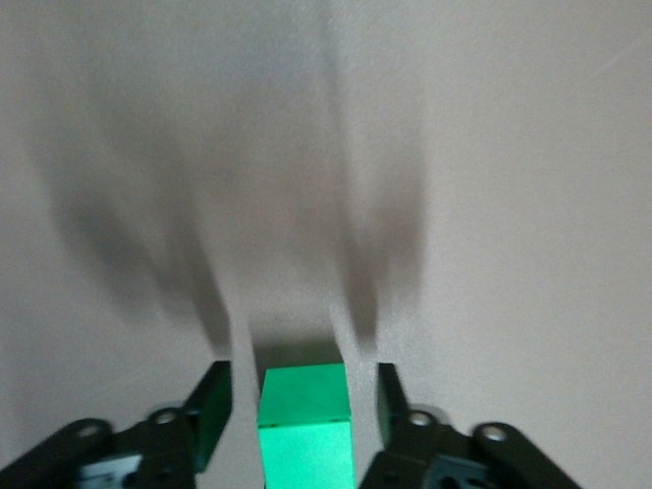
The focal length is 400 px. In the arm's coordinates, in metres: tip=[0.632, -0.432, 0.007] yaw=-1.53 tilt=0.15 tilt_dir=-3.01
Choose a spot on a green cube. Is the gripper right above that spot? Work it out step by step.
Green cube: at (304, 429)
Going straight down, the gripper lands at: (304, 398)
Gap right in the image ~ 0.001 m
Gap up in the image ~ 0.008 m (measured in the arm's xy plane; from this camera angle, the point appears below the landing spot)
Image right, in the arm's axes = (cos(yaw), sin(yaw)) = (cos(-1.53), sin(-1.53)) = (0.041, -0.999)
Image up, in the arm's axes = (-sin(yaw), cos(yaw)) = (0.999, 0.041)
Move = gap right * image right + gap up * image up = 0.001 * (0.041, -0.999) + 0.008 * (0.999, 0.041) = (0.008, -0.001) m
Target = tip + move = (0.632, -0.432) + (0.008, -0.001) = (0.640, -0.433) m
Distance to move = sqrt(0.008**2 + (-0.001)**2) = 0.008 m
Lined up (within 0.02 m)? 0.008 < 0.02, so yes
